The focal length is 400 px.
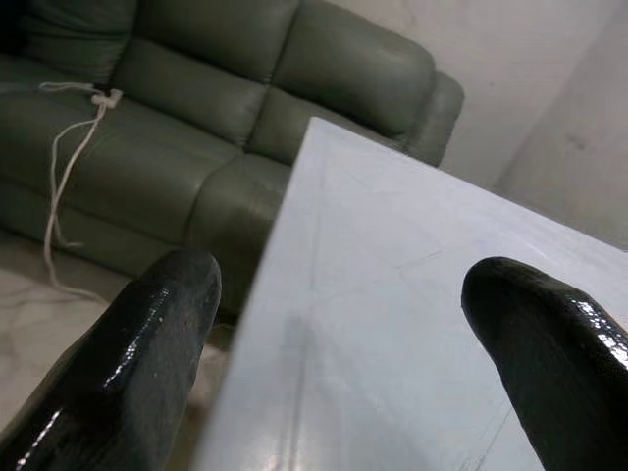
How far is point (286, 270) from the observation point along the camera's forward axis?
245 millimetres

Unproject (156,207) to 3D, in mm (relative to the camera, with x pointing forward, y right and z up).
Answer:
(885, -365, 59)

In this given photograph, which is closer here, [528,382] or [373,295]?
[528,382]

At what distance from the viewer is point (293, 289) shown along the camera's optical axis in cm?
23.0

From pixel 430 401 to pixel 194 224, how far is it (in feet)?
2.588

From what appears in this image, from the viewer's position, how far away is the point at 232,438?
0.452 feet

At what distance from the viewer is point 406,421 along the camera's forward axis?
0.579ft

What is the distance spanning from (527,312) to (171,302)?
67 millimetres

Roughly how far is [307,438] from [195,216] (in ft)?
2.626

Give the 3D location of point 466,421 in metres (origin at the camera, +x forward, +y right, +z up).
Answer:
(0.192, 0.070, -0.090)

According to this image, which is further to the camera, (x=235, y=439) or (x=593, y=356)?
(x=235, y=439)

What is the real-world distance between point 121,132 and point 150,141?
6.6 centimetres

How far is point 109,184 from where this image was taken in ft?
2.849

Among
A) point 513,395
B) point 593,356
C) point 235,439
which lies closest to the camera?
point 593,356

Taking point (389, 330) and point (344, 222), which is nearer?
point (389, 330)

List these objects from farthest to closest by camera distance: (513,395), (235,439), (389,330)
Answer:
(389,330) → (235,439) → (513,395)

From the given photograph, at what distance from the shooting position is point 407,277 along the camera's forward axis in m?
0.307

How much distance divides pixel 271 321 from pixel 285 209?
14.0 cm

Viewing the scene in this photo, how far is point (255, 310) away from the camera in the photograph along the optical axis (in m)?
0.201

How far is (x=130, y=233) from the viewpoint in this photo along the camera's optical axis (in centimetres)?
94.9

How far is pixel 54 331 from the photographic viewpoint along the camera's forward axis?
880 millimetres

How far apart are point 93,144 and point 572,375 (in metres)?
0.992

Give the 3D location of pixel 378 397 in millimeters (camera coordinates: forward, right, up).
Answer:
(182, 26, -75)
